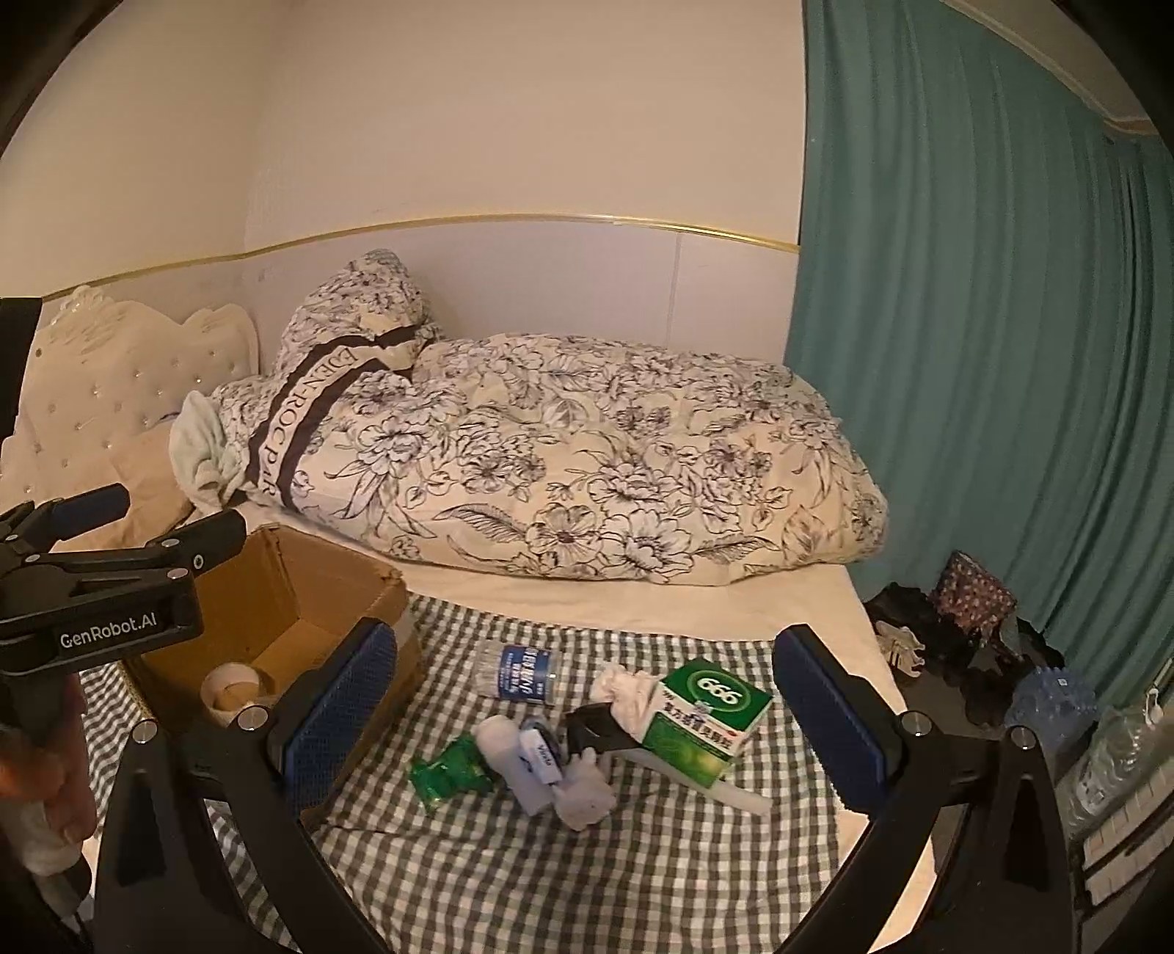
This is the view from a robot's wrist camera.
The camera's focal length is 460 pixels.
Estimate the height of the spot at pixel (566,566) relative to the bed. 3.6 cm
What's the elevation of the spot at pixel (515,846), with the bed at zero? 0.0 cm
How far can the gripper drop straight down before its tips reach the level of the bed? 31.5 cm
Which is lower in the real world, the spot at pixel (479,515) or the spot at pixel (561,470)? the spot at pixel (479,515)
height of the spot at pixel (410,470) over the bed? 14.2 cm
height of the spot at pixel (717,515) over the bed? 9.9 cm
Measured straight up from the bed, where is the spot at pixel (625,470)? 13.5 cm
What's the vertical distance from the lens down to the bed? 40.5 cm
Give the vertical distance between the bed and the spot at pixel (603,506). 10.6 cm
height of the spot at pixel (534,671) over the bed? 4.9 cm
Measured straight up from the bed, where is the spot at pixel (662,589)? 0.0 cm
